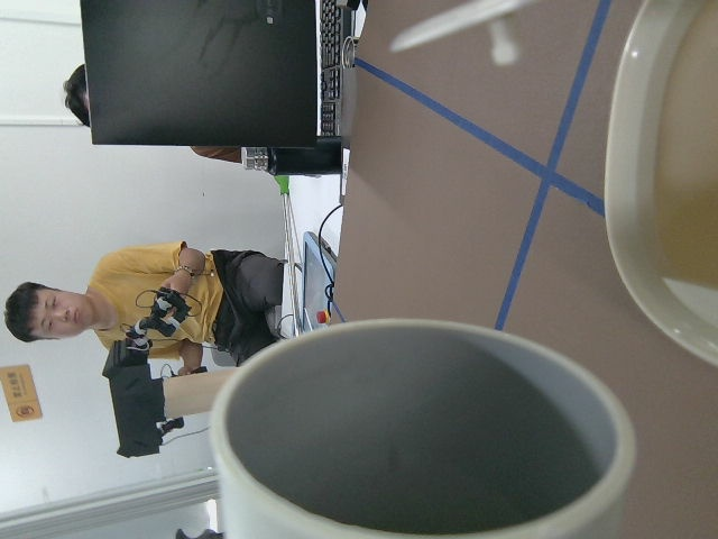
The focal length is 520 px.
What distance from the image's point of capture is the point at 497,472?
141 millimetres

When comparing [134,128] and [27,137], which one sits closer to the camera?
[134,128]

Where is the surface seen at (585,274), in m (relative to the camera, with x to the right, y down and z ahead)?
(0.162, 0.005, 0.373)

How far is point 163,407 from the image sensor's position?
169.1 cm

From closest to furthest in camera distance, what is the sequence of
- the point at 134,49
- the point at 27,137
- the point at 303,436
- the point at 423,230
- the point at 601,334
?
the point at 303,436, the point at 601,334, the point at 423,230, the point at 134,49, the point at 27,137

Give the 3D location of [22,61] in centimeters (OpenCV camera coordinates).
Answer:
(-146.9, -89.9, 224.6)

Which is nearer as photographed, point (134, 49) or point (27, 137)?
point (134, 49)

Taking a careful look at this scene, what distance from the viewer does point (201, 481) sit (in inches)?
39.24

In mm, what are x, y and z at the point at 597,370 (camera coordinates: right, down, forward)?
(170, 73, 371)

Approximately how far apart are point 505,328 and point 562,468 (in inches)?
13.55

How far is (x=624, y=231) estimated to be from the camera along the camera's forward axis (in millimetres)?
177

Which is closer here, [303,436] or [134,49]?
[303,436]

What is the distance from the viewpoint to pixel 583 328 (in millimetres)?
379

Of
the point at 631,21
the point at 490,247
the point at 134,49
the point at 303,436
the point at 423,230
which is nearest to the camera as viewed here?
the point at 303,436

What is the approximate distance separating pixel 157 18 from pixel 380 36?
302 millimetres

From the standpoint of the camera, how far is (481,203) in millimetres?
480

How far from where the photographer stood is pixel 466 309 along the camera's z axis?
1.712ft

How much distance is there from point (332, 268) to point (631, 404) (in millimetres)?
828

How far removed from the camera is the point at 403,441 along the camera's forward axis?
0.149 metres

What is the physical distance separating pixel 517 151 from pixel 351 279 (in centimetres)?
42.7

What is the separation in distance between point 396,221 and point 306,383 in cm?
52.1

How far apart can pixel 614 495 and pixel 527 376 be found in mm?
44

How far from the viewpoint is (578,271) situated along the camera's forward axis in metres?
0.380
